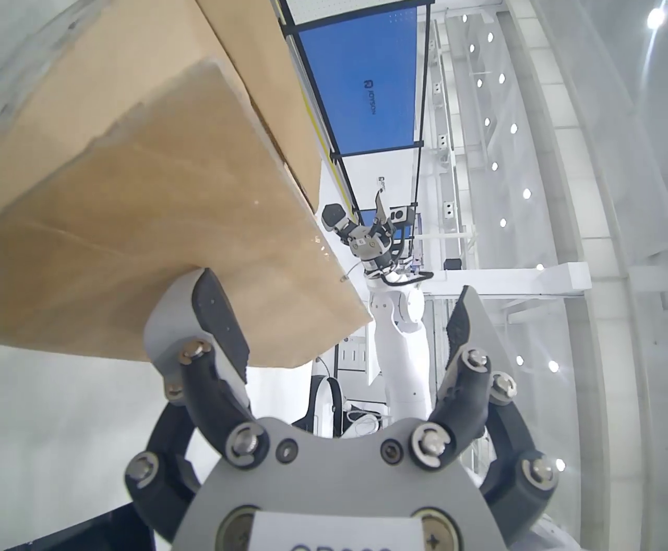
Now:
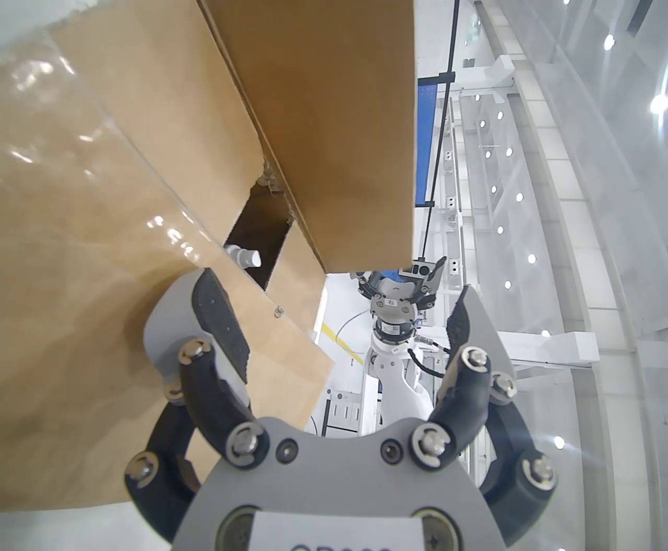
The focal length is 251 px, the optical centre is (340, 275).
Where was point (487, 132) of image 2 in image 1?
[477, 58]
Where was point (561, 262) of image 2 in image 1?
[556, 194]
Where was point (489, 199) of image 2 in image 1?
[483, 133]
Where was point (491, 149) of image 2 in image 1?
[482, 77]
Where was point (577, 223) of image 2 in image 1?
[572, 152]
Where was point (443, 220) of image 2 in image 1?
[435, 161]
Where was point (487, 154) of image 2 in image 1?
[479, 83]
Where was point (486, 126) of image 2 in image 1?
[476, 51]
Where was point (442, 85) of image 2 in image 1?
[422, 7]
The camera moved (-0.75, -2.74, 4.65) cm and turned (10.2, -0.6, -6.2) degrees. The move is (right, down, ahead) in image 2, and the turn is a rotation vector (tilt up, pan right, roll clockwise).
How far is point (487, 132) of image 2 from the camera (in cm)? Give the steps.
Same point in image 1: (477, 58)
Lens distortion: too large to triangulate
Depth ≈ 739.0 cm
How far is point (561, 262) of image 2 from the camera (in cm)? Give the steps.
Same point in image 1: (556, 194)
Lens distortion: too large to triangulate
Depth ≈ 567.9 cm
